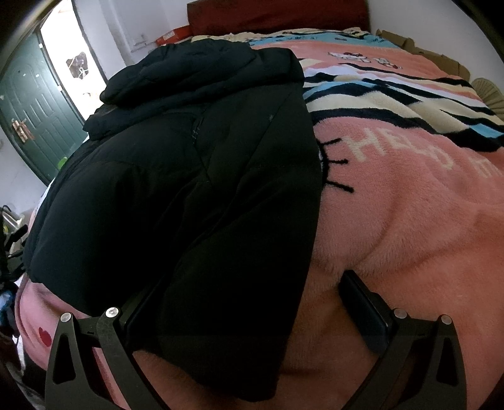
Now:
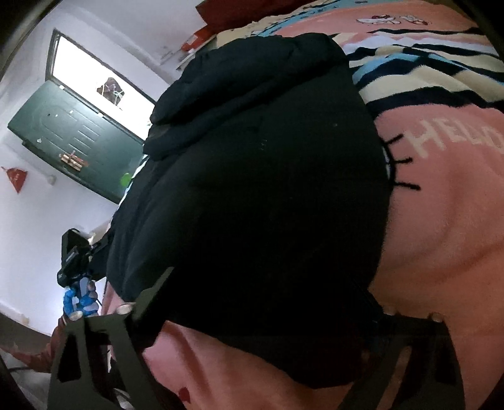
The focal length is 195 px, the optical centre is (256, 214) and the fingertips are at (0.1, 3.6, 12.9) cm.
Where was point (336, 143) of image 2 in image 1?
[269, 135]
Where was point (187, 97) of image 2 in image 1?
[140, 79]
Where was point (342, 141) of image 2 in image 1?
[276, 134]
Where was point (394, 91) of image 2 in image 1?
[341, 106]
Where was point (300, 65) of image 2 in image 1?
[256, 73]
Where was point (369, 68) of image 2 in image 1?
[323, 87]
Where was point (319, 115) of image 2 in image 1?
[259, 112]
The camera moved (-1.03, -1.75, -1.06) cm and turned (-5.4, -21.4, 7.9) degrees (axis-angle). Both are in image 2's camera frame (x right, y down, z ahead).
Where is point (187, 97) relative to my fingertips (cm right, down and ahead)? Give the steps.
Same point in image 1: (140, 79)
Lens distortion: too large to triangulate
Estimated depth ~ 20.6 cm
Right of the camera ~ -8.8 cm
Down from the camera ~ -15.1 cm
Offset = (right, down, depth) - fingertips = (-8.8, -15.1, 20.6) - (0.1, 3.6, 12.9) = (-8.9, -18.7, 7.7) cm
Between the fingers? no
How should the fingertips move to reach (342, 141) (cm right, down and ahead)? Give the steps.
Same point in image 1: (276, 134)
Lens distortion: too large to triangulate
Estimated depth ~ 11.2 cm
Right of the camera ~ 5.7 cm
Down from the camera ~ -4.8 cm
Offset = (right, down, depth) - fingertips = (5.7, -4.8, 11.2) - (0.1, 3.6, 12.9) = (5.6, -8.4, -1.7) cm
Between the fingers? no
